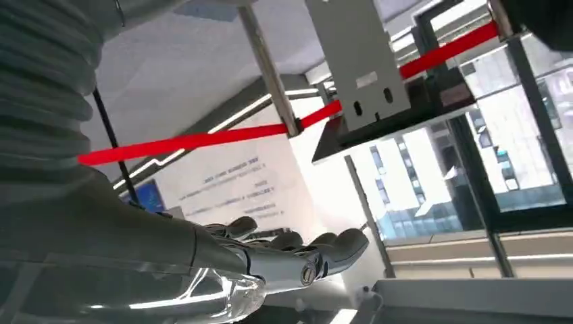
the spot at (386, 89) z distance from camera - 89.0 centimetres
